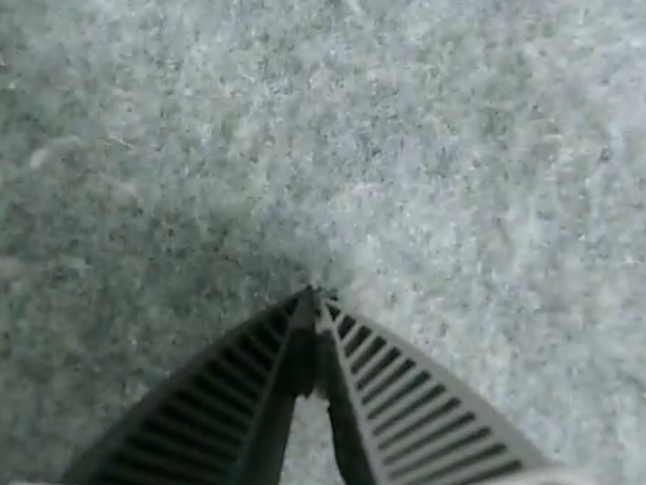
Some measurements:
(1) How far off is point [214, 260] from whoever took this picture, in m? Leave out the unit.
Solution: 0.136
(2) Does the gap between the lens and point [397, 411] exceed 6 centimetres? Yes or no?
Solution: yes
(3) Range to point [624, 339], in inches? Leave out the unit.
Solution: 5.0
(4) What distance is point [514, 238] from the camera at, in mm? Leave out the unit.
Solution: 131
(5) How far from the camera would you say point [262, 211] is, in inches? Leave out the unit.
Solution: 5.4
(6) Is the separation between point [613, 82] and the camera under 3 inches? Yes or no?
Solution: no
